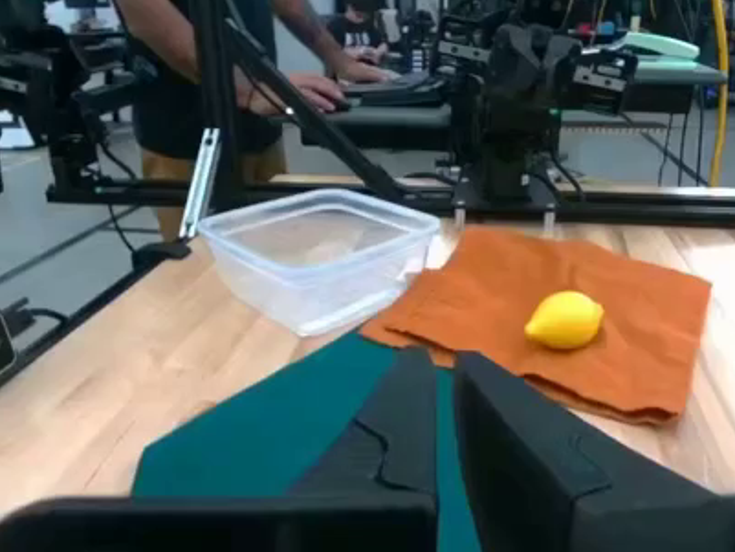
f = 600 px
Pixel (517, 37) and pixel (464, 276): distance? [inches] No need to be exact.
about 8 inches
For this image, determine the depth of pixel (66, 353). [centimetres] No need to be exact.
about 47 centimetres
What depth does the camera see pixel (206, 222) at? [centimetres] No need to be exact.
about 53 centimetres
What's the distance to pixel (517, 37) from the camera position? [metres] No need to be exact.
about 0.52 metres
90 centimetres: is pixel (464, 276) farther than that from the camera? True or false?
false
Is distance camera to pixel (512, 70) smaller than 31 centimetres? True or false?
false
